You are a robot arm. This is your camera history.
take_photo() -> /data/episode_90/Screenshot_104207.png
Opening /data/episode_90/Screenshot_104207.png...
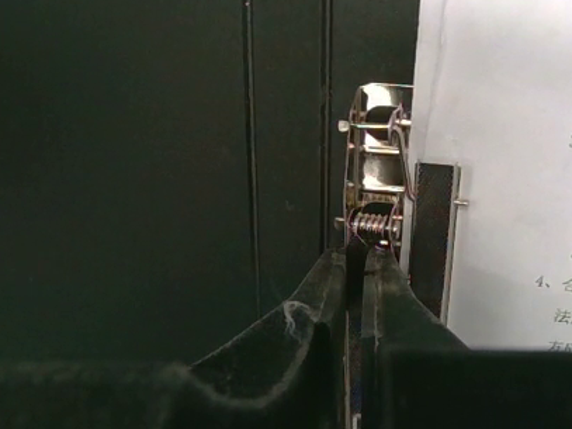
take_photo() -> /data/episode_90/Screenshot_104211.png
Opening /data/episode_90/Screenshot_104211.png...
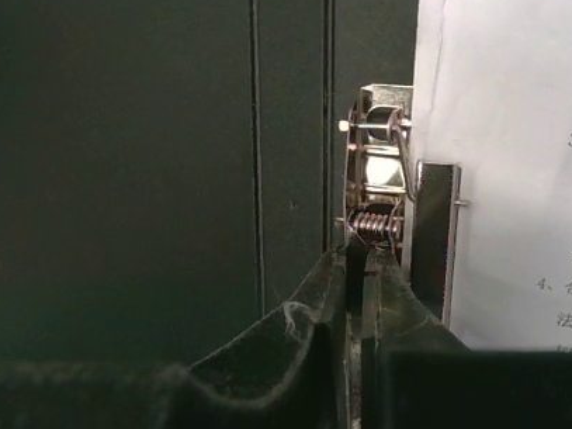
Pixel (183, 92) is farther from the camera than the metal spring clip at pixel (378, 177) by 4.7 cm.
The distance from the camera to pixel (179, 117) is 19.9 cm.
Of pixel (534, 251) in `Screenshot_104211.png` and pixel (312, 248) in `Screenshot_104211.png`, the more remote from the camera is pixel (312, 248) in `Screenshot_104211.png`.
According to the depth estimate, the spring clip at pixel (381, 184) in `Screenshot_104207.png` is 14.2 cm from the camera.
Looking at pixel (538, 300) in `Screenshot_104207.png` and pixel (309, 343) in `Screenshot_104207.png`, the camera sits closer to pixel (309, 343) in `Screenshot_104207.png`.
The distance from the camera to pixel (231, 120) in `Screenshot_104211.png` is 19.0 cm.
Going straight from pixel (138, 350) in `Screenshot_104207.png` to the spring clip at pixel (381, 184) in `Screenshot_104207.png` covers 13.3 cm.
